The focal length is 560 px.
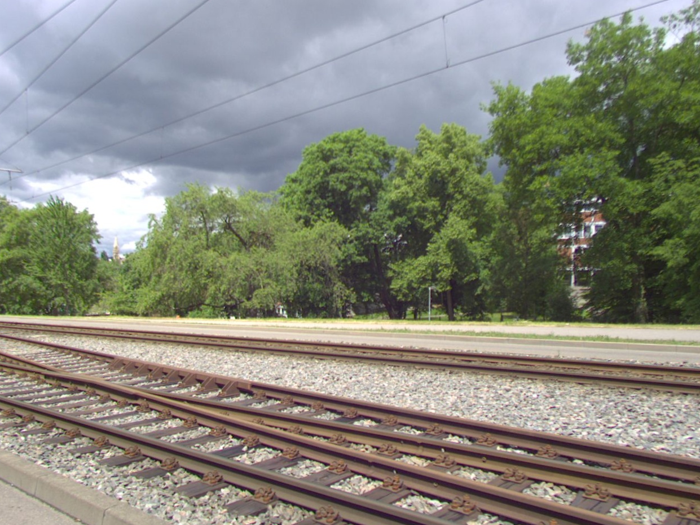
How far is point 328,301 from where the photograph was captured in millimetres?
49213

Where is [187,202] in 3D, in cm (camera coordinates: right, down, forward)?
(-1116, -398, 3808)

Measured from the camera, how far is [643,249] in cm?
3538

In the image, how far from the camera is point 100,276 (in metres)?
64.5

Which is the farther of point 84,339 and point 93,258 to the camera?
point 93,258

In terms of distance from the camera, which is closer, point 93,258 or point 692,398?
point 692,398

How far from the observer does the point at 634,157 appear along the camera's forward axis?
37.3 meters

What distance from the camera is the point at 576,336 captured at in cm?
1743

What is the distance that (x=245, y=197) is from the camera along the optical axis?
4542 centimetres

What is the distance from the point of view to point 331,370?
10543mm

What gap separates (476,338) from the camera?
55.1ft

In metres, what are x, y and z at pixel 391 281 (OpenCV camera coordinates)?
(4.06, 1.83, 55.71)

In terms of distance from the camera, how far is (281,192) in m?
52.5

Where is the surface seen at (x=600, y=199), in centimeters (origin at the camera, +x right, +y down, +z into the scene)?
(1707, -411, 4011)

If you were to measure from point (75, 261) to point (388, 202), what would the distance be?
32781mm

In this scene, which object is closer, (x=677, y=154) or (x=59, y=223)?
(x=677, y=154)

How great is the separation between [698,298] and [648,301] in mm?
10902

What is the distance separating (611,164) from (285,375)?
28.5 metres

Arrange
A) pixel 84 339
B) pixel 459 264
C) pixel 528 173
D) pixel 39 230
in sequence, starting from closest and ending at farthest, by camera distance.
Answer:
pixel 84 339 < pixel 528 173 < pixel 459 264 < pixel 39 230

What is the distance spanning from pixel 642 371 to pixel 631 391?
1.52 m

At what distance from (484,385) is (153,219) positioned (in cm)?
3649

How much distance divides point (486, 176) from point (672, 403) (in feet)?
137

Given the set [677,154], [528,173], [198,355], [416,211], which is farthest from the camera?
[416,211]
